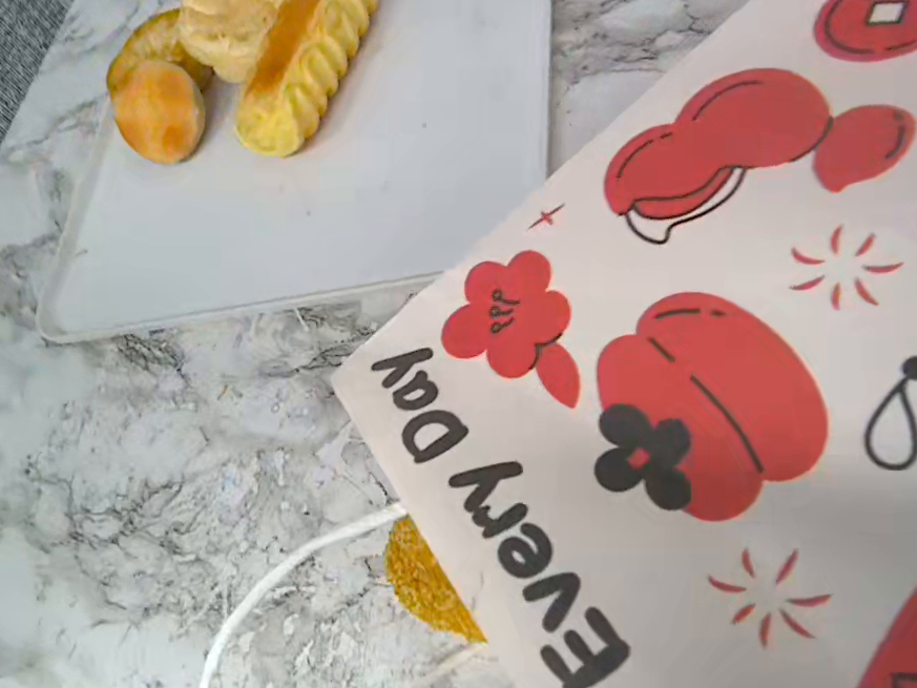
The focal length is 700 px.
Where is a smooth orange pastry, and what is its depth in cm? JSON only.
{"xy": [161, 103], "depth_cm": 51.4}
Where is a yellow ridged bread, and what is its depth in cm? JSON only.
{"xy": [321, 24], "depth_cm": 47.9}
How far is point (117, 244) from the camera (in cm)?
55.9
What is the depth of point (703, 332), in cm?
19.5
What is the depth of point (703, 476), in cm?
18.3
